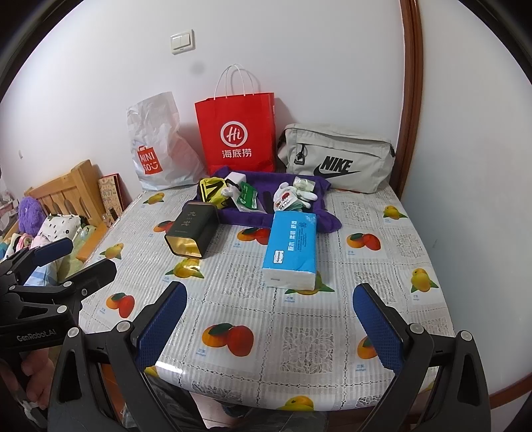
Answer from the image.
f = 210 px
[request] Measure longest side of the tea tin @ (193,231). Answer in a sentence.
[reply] Based on the photo, the length of the tea tin @ (193,231) is estimated at 13.5 cm.
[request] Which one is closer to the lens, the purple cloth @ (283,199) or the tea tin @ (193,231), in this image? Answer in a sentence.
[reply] Depth-wise, of the purple cloth @ (283,199) and the tea tin @ (193,231), the nearer is the tea tin.
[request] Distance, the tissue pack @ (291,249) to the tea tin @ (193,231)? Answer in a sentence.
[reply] Between the tissue pack @ (291,249) and the tea tin @ (193,231), the distance is 19.6 cm.
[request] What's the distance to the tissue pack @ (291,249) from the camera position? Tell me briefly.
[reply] The depth of the tissue pack @ (291,249) is 34.7 cm.
